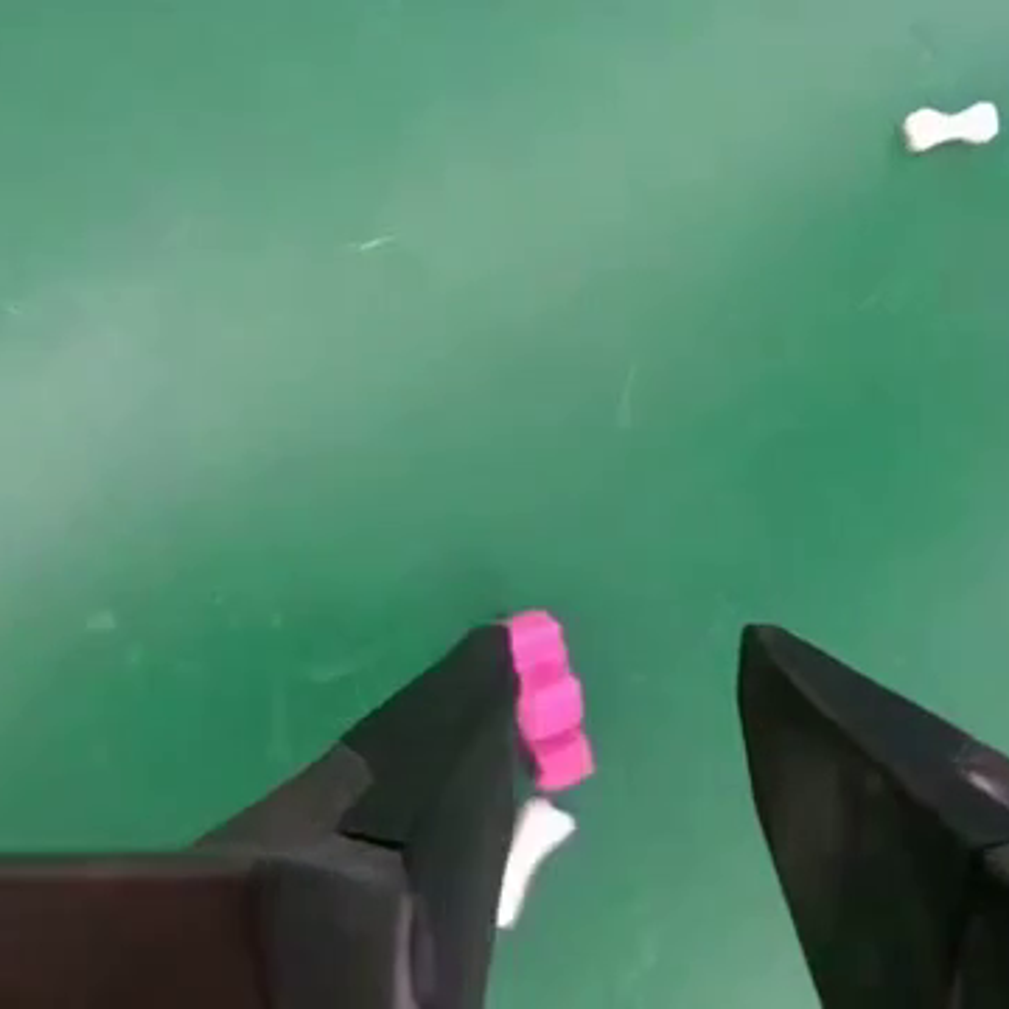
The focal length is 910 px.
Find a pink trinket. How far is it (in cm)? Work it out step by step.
Location: (542, 699)
Edge pixels: (534, 613), (563, 790)
Size in pixels = √((563 − 534)² + (790 − 613)²) = 179 px
Real size ≈ 3.6 cm
Depth = focal length × real size / size in pixels = 910 × 3.6 / 179 = 18.3 cm
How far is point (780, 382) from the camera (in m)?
0.209
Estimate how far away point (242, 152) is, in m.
0.163
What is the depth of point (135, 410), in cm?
15.6
